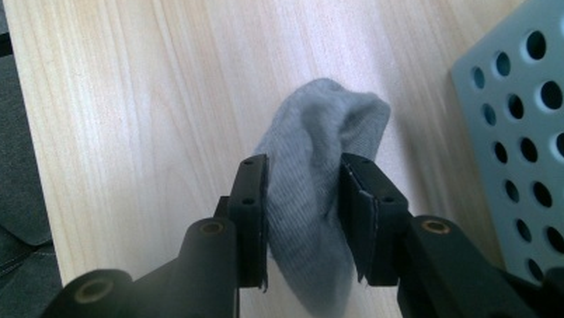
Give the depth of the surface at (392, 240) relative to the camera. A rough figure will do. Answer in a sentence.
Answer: The surface at (392, 240) is at a depth of 7 centimetres.
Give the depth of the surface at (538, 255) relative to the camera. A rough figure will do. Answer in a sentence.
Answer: The surface at (538, 255) is at a depth of 11 centimetres.
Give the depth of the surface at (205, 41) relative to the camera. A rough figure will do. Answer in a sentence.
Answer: The surface at (205, 41) is at a depth of 15 centimetres.
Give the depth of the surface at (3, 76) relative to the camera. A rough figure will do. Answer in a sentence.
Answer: The surface at (3, 76) is at a depth of 26 centimetres.
